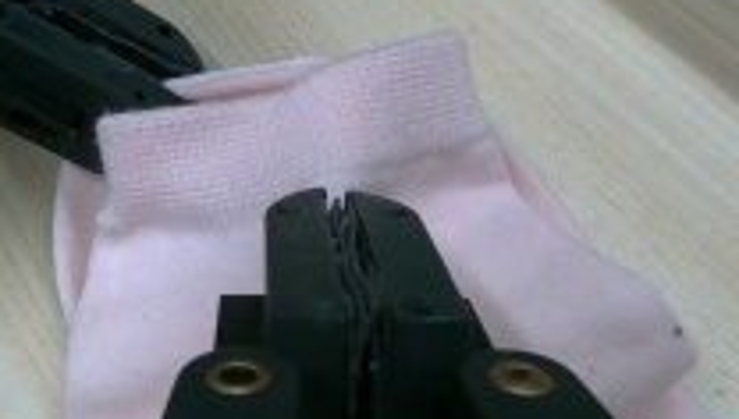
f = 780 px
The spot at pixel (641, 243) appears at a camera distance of 14.8 cm.
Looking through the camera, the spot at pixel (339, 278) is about 8.6 cm away.
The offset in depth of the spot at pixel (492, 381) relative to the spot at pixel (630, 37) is -9.8 cm.
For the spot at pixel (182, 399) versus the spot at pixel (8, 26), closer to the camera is the spot at pixel (182, 399).
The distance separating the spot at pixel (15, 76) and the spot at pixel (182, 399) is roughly 8.5 cm.
